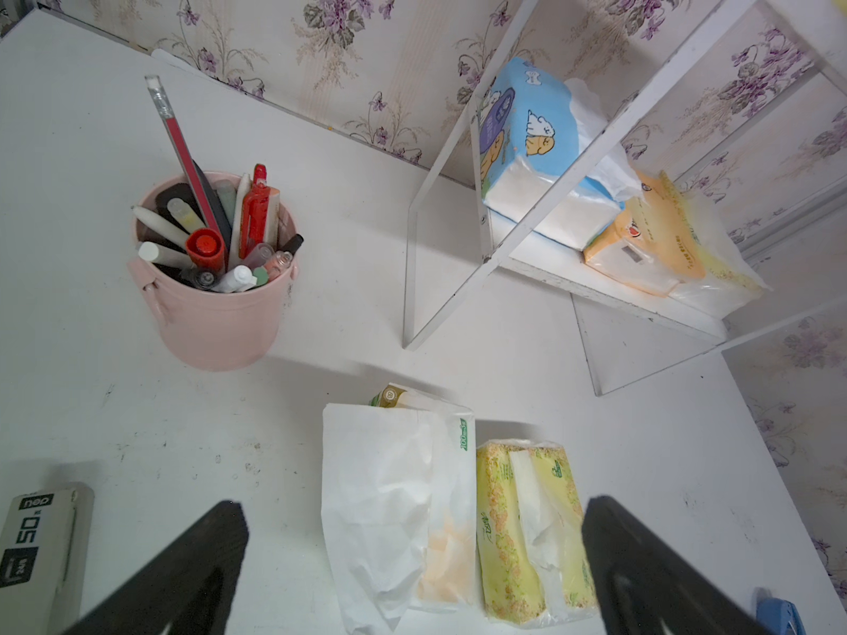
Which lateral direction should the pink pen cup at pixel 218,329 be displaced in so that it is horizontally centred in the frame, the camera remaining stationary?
right
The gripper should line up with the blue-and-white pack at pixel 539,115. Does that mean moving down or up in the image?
up
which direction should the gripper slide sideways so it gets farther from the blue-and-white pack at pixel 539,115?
left
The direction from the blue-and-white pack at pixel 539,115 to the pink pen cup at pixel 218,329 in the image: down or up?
down
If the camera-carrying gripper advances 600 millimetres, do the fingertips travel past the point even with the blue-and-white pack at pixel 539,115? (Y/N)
Y
